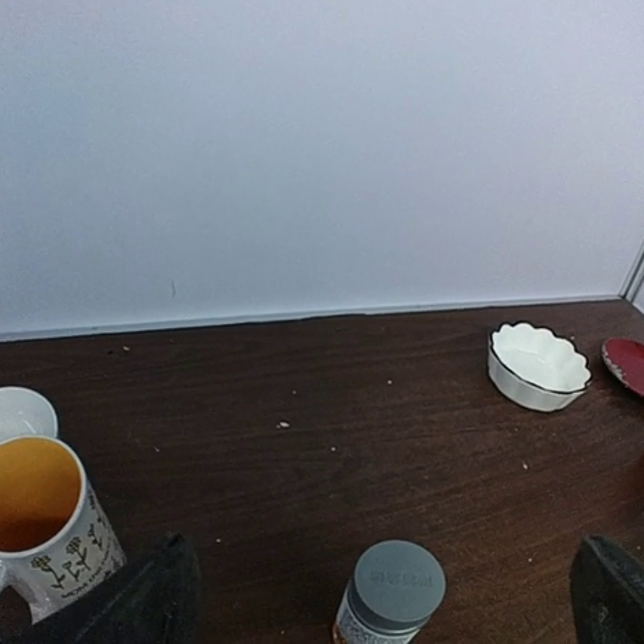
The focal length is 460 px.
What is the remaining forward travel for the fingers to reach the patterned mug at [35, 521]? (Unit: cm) 10.2 cm
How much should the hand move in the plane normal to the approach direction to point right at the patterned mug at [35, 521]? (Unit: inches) left by 9.8 in / down by 5.5 in
